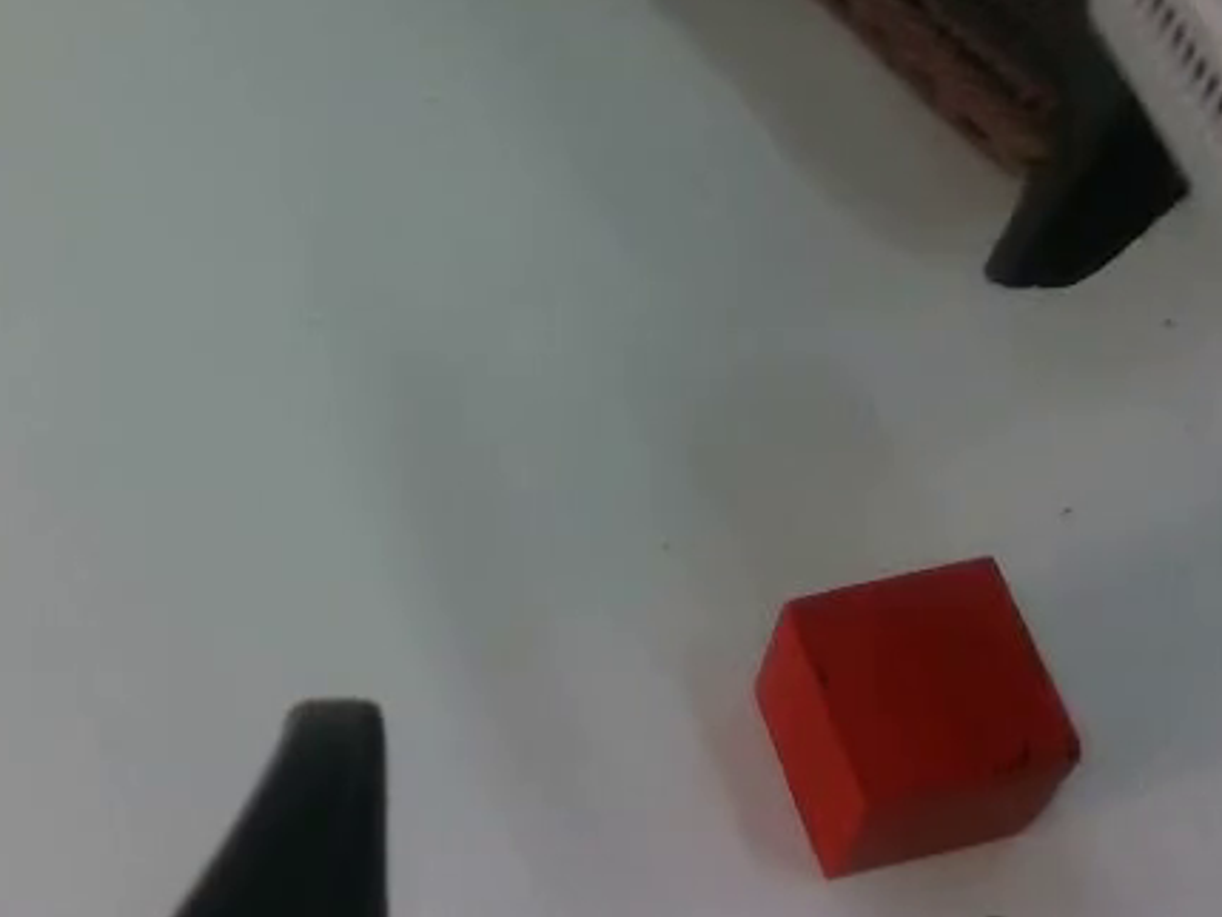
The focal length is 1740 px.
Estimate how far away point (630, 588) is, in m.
0.45
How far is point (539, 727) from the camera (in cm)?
42.9
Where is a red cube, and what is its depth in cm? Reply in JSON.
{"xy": [915, 713], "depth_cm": 37.5}
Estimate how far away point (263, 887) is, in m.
0.09
